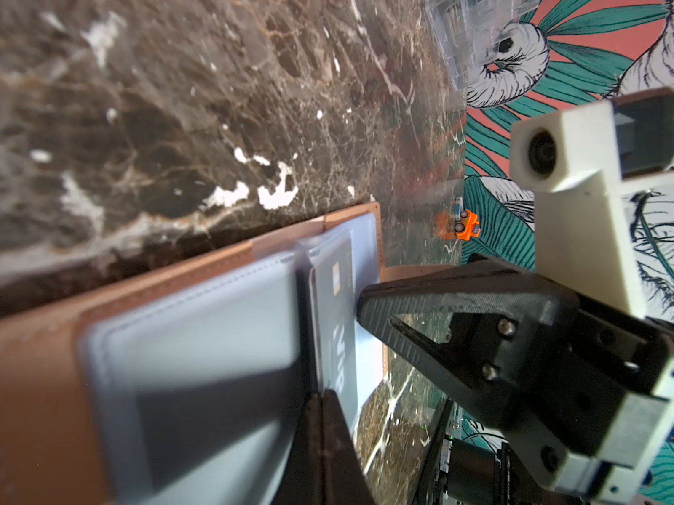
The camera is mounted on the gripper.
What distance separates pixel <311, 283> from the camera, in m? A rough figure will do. 0.09
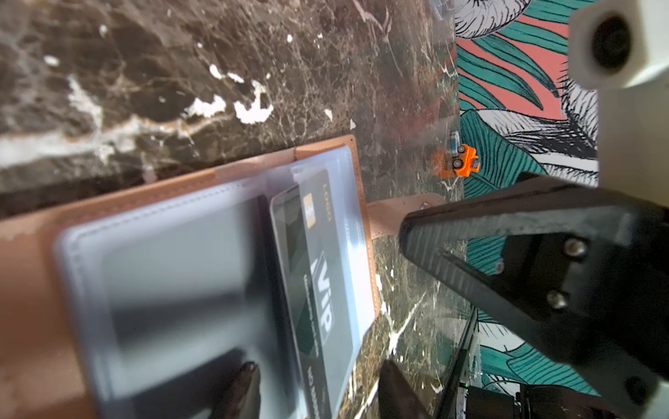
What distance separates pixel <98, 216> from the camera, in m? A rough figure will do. 0.06
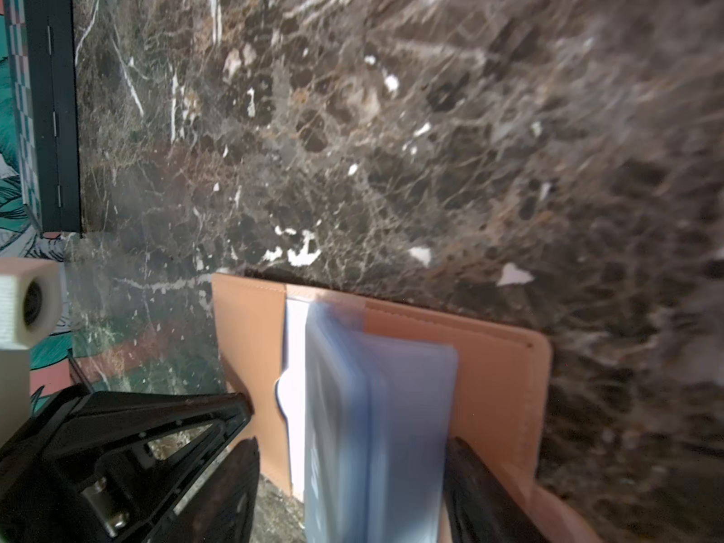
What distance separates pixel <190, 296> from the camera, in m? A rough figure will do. 0.21
